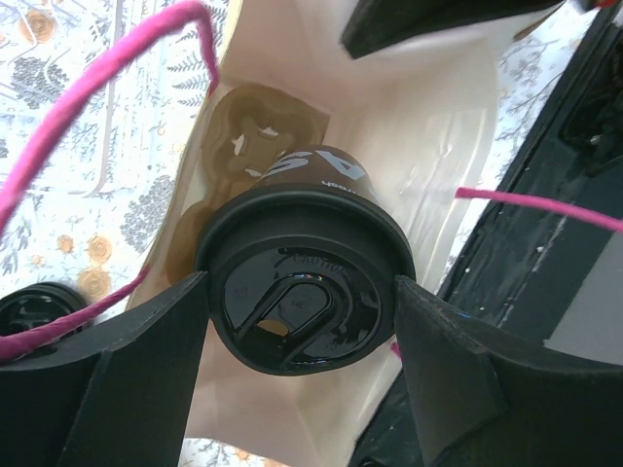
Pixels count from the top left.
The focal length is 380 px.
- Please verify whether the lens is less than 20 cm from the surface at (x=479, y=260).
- No.
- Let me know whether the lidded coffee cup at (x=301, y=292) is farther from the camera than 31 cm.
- No.
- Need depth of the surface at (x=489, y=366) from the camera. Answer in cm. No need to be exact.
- Around 7 cm.
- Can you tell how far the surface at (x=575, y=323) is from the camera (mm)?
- Estimated at 414 mm.
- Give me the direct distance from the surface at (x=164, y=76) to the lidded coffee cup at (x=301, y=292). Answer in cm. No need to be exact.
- My estimate is 36 cm.
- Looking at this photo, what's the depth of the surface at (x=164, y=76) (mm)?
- Roughly 409 mm from the viewpoint.
